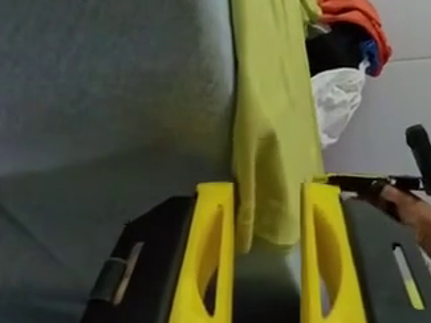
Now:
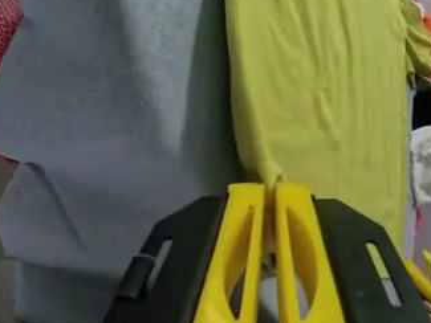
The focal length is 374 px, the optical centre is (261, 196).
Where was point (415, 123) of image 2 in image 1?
[312, 71]
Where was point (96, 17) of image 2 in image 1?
out of view
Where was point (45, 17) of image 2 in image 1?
out of view
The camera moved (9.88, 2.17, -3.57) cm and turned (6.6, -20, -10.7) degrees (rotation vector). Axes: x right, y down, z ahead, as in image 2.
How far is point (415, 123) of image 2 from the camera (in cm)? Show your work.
In image 1: (312, 71)
Lens distortion: too large to triangulate
Depth: about 89.2 cm
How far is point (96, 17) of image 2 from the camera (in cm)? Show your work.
In image 1: out of view, so can't triangulate
Depth: about 16.8 cm
